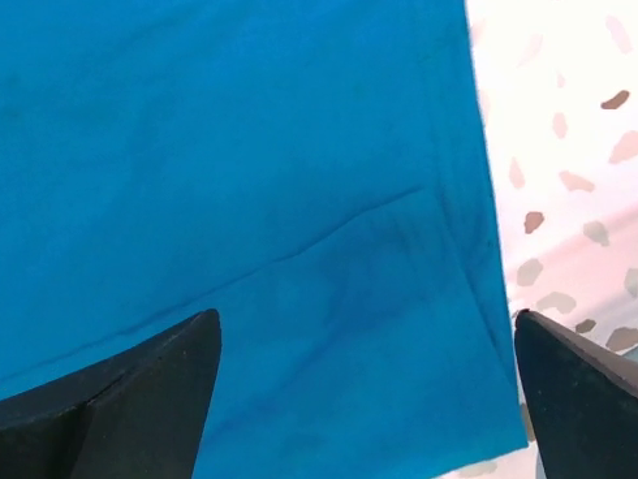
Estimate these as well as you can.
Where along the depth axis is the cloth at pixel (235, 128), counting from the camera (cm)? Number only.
21.1

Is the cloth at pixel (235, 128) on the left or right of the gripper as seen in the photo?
left

